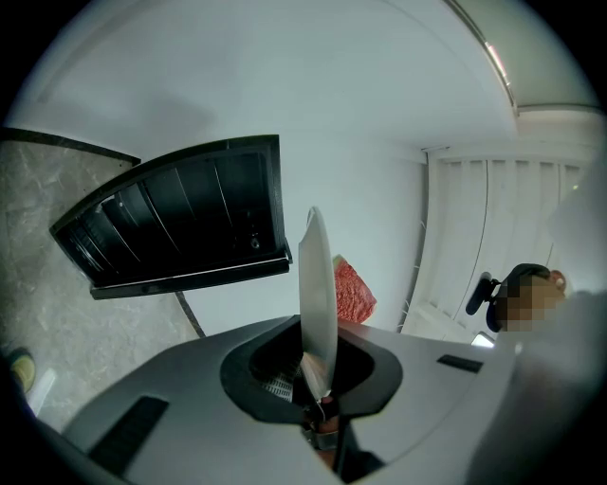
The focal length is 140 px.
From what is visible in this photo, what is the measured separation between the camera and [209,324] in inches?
44.50

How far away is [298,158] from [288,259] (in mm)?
813

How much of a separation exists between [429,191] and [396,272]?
3.284 feet

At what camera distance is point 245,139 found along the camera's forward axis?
252 mm

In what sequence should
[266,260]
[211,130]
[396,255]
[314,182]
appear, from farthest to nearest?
[396,255]
[314,182]
[211,130]
[266,260]

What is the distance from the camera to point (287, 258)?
17.96 inches

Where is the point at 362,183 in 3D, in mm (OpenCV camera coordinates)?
(486, -498, 1099)

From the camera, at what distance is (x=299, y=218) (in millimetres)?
1070

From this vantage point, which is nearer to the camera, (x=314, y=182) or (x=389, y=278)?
(x=314, y=182)

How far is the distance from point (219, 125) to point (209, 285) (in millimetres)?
882

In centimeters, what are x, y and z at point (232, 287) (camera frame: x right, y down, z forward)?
(-59.3, 37.2, 108.5)

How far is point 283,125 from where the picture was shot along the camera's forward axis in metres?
0.799

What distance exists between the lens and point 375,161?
1.064 metres

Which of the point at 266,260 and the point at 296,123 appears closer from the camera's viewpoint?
the point at 266,260

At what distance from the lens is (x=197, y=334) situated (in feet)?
3.727

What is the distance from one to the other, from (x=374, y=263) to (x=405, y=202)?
0.709m

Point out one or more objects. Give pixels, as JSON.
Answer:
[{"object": "wedge", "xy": [355, 292]}, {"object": "plate", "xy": [316, 294]}]

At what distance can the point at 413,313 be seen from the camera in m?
1.673
